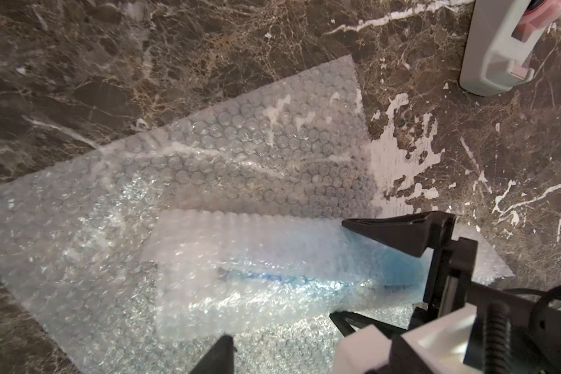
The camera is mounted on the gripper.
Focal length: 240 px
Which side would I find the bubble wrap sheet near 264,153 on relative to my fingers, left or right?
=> left
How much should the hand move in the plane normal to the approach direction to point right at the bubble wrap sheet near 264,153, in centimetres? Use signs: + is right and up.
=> [-4, 3]
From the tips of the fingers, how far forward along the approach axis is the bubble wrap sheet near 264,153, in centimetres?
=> 15
